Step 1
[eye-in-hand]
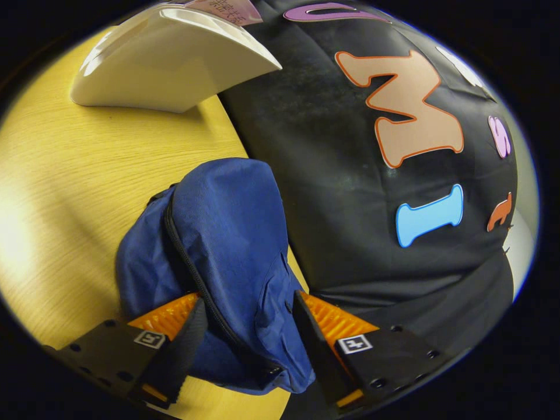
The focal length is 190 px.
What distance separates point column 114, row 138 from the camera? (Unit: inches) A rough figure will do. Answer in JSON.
{"estimate_in": 5}
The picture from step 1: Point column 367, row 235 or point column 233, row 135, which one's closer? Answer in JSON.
{"estimate": "point column 233, row 135"}
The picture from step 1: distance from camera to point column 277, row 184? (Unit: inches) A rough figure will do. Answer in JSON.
{"estimate_in": 21}
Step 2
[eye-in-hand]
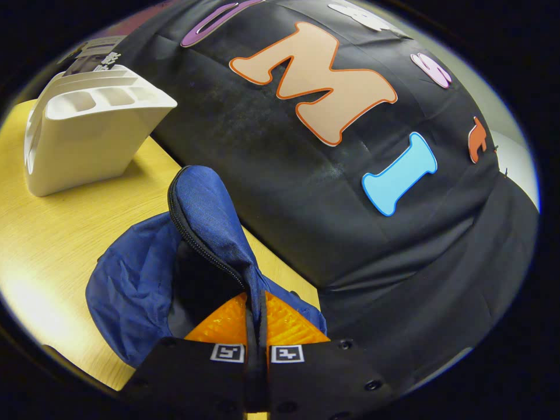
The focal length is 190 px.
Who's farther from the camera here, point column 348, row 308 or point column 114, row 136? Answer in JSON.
{"estimate": "point column 348, row 308"}
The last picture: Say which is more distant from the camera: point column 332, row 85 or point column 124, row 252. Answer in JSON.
{"estimate": "point column 332, row 85"}
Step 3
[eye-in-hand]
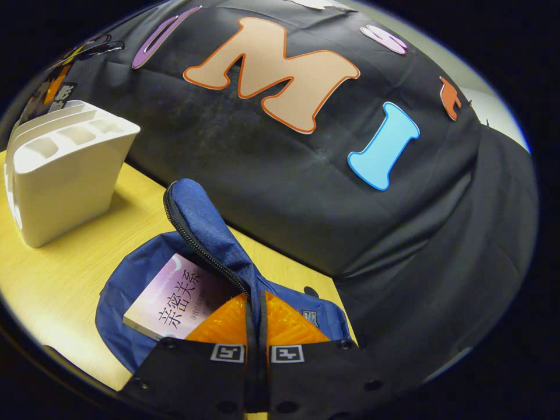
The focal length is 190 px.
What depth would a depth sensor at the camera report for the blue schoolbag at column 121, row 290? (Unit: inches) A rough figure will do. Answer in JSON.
{"estimate_in": 5}
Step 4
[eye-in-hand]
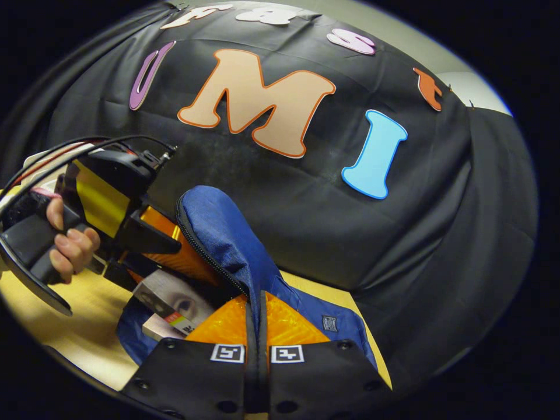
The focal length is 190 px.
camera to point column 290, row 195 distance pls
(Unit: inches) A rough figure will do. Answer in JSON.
{"estimate_in": 20}
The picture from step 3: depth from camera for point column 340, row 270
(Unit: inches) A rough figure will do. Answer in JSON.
{"estimate_in": 25}
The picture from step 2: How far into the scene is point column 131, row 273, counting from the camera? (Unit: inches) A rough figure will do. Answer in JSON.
{"estimate_in": 6}
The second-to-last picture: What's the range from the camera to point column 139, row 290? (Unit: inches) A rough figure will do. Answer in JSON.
{"estimate_in": 6}
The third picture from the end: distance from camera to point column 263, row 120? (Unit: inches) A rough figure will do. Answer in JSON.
{"estimate_in": 17}
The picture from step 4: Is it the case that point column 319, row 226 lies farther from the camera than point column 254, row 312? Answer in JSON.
{"estimate": true}
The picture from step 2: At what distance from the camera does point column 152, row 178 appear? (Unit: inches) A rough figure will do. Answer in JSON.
{"estimate_in": 14}
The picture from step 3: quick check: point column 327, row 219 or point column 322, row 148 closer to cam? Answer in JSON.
{"estimate": "point column 322, row 148"}
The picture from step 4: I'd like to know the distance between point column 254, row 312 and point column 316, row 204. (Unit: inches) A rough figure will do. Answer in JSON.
{"estimate_in": 18}
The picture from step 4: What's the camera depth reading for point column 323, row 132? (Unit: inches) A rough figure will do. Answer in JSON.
{"estimate_in": 18}
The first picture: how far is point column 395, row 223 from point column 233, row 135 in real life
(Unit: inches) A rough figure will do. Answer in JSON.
{"estimate_in": 22}
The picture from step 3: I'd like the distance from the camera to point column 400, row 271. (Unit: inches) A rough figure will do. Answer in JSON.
{"estimate_in": 25}
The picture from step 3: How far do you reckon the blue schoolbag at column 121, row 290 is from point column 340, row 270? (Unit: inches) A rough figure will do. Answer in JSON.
{"estimate_in": 26}
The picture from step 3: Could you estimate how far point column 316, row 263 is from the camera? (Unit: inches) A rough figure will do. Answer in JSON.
{"estimate_in": 24}
